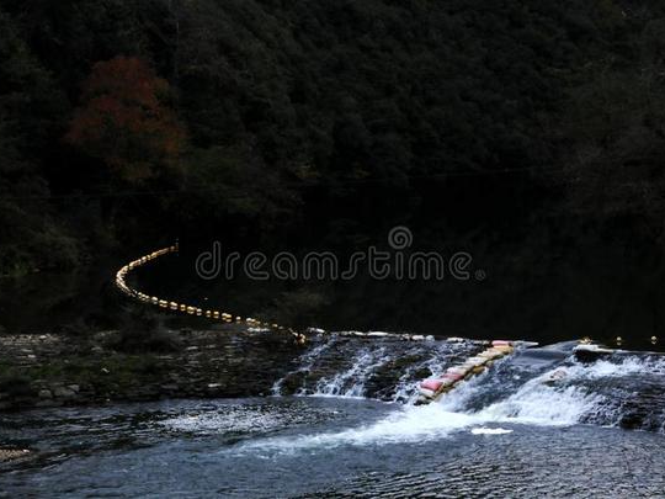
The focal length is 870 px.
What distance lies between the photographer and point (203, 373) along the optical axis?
23.6m

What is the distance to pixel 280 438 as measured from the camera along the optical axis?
18.4m

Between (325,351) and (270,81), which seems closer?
(325,351)

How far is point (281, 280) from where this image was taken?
42.7m

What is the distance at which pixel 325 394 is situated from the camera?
75.6 feet

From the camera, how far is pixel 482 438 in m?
18.5

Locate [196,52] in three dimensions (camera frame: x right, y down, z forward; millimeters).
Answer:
(-10150, -14697, 64684)

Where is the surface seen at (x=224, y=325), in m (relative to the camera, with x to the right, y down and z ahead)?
(-3.65, 2.58, 29.33)

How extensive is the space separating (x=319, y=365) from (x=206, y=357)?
325 cm

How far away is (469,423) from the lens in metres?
19.9

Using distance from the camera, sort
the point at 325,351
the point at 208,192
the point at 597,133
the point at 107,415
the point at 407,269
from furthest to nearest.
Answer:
the point at 597,133
the point at 208,192
the point at 407,269
the point at 325,351
the point at 107,415

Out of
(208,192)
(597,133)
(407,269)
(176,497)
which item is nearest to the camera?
(176,497)

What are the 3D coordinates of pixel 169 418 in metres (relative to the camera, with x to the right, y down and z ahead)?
(-3.83, 3.96, 20.35)

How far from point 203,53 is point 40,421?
4874 centimetres

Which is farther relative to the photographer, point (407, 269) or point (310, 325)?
point (407, 269)

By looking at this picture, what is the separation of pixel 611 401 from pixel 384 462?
6337mm

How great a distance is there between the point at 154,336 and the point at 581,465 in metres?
13.5

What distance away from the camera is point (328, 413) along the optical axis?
20.7 metres

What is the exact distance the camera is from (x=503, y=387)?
22085 mm

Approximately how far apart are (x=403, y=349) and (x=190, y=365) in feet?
20.2

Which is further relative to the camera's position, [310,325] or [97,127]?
[97,127]

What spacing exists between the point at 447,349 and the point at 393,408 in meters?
4.29

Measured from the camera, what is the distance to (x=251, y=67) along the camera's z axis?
71.9 metres
